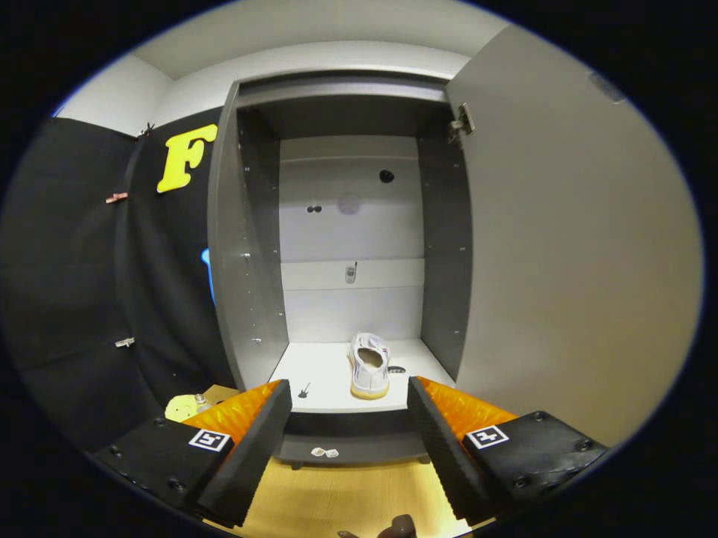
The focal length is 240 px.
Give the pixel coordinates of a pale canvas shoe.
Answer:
(368, 365)

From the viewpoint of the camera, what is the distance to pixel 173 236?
2.360 ft

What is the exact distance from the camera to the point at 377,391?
348 millimetres

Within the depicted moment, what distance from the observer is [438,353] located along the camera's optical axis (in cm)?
45.8

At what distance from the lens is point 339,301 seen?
1.903 ft

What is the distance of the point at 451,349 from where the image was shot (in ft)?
1.310

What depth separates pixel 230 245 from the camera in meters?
0.316

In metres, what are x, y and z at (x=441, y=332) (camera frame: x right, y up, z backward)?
(0.164, -0.143, -0.449)

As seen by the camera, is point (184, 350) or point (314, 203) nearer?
point (314, 203)

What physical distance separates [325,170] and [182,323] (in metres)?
0.794

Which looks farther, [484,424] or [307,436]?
[307,436]

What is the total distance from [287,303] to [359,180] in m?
0.380

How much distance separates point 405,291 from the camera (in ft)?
1.897

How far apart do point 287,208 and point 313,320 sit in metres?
0.318

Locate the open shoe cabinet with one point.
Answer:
(248,284)

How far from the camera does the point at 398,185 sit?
54.4 cm

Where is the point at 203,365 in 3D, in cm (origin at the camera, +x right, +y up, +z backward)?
(-61.7, -43.4, -75.5)

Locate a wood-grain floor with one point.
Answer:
(346, 493)

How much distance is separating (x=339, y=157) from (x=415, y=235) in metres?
0.283
